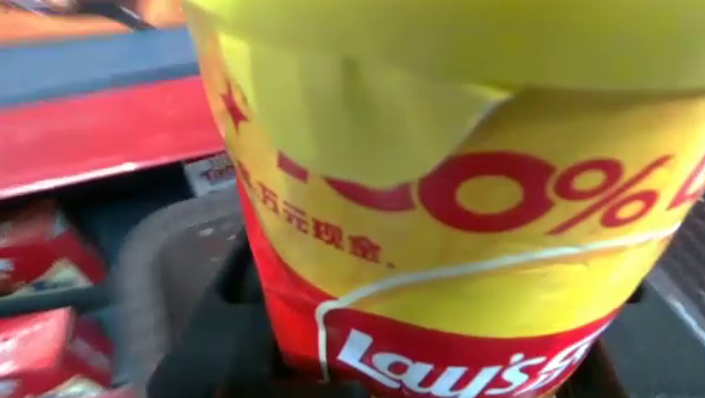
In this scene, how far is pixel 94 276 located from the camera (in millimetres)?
613

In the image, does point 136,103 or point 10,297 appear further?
point 10,297

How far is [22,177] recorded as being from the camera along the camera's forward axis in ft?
0.695

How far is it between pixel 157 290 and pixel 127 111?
3.60 inches

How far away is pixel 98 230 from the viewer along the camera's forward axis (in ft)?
2.174

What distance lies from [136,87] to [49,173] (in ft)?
0.178

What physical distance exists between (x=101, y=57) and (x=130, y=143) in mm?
43

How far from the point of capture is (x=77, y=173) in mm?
215

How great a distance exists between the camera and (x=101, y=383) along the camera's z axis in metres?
0.536

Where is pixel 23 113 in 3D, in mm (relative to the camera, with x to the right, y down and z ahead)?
(-151, -40, 222)

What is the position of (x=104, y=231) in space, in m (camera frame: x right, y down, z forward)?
(-0.338, 0.044, 0.665)

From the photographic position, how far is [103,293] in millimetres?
615

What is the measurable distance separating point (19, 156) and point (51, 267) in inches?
16.61

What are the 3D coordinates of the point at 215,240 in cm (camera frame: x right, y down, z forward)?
(-7.7, 2.3, 27.5)

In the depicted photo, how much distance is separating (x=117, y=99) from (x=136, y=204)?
1.675 ft

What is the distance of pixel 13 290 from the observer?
0.590 m

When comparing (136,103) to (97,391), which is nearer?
(136,103)

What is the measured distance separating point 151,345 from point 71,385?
35.2 centimetres

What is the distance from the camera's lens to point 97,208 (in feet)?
2.225

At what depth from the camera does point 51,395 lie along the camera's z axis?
0.507m
